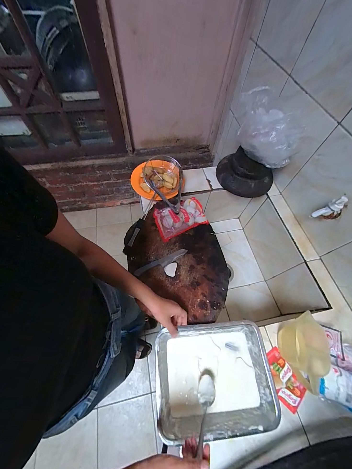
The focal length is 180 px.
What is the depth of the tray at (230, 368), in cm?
45.1
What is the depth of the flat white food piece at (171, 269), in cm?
55.8
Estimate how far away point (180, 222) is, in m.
0.611
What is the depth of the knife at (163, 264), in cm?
57.2
